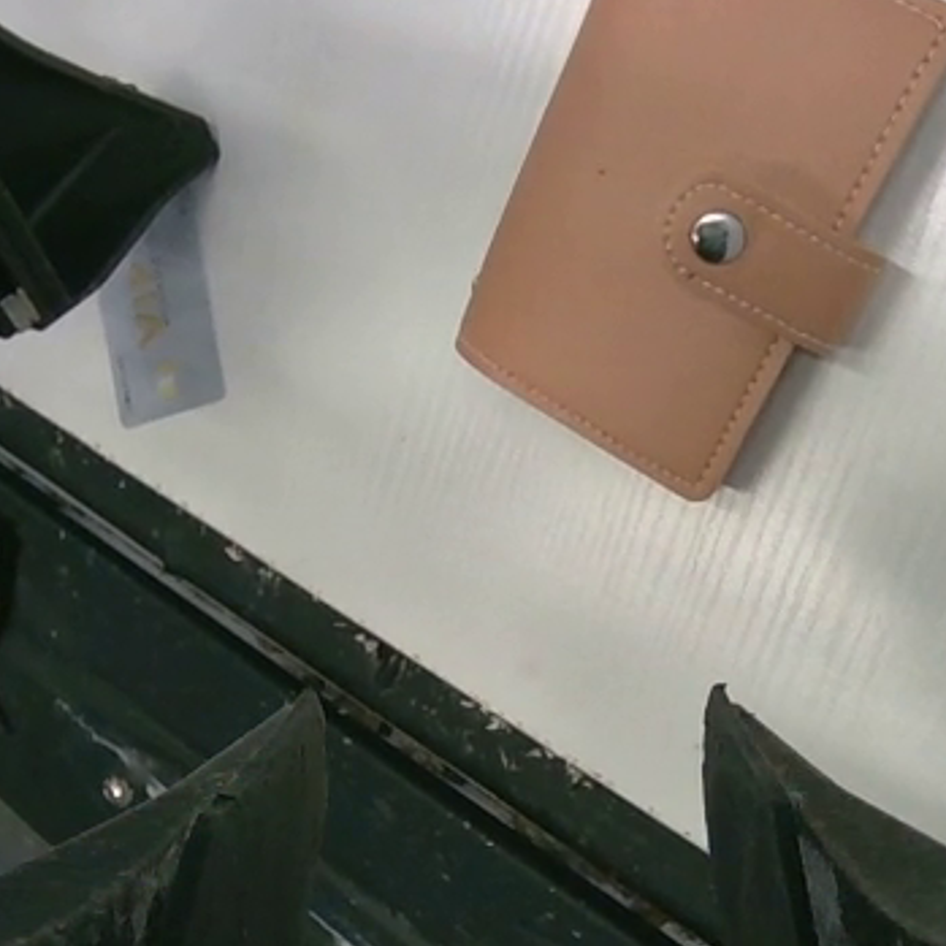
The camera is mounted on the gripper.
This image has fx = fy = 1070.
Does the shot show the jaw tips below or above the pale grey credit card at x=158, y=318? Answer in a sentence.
The jaw tips appear below the pale grey credit card at x=158, y=318 in the shot.
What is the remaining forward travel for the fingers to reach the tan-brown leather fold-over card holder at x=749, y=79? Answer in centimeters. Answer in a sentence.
That'd be 13 centimetres.
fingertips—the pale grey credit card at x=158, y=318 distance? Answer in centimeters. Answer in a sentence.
I'd put it at 25 centimetres.
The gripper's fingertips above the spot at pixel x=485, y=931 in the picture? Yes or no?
Yes.
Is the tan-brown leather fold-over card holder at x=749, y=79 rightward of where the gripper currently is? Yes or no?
yes
